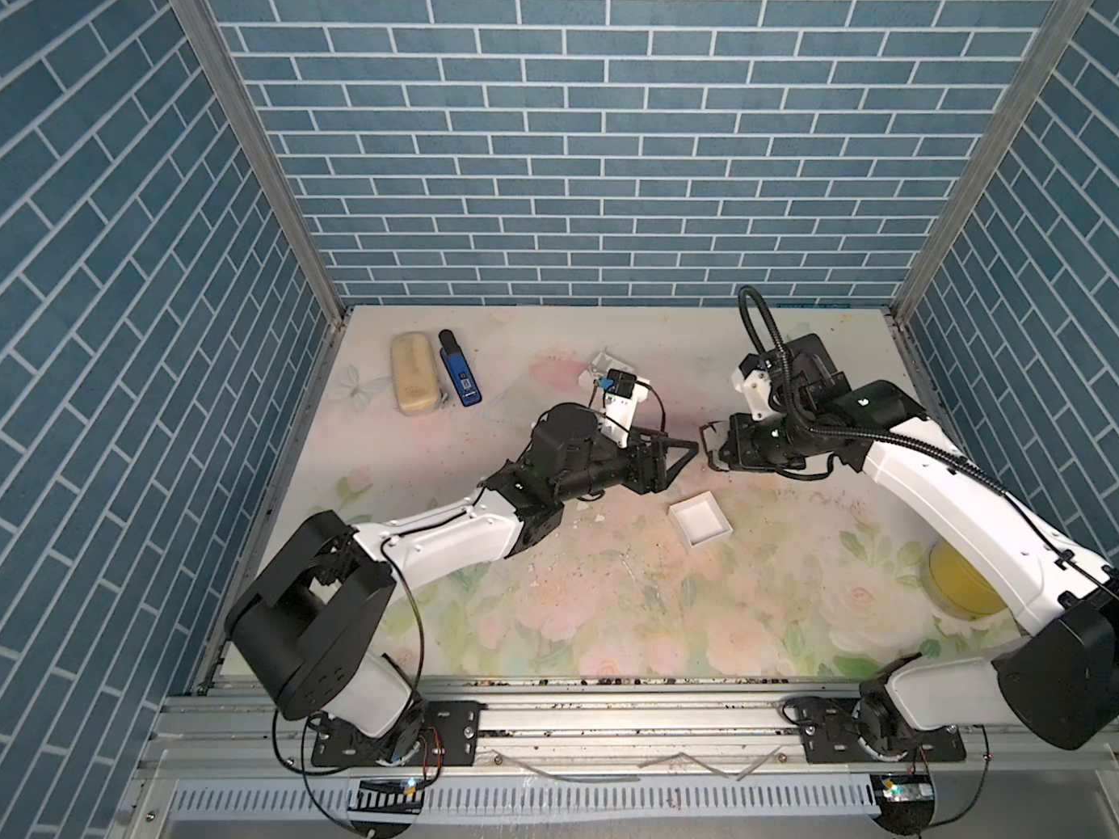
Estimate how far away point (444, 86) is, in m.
0.91
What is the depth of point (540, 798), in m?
0.71
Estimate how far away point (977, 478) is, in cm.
49.0
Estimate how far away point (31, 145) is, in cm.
59.2
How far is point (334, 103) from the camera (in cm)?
93.2
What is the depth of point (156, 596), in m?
0.76
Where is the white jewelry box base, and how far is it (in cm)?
(700, 519), 94.6 cm
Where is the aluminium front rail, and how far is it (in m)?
(604, 752), 0.744 m
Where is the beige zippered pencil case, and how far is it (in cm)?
(416, 390), 105.1 cm
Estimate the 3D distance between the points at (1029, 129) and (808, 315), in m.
0.48
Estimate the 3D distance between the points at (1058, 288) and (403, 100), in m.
1.02
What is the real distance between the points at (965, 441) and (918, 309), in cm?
29.6
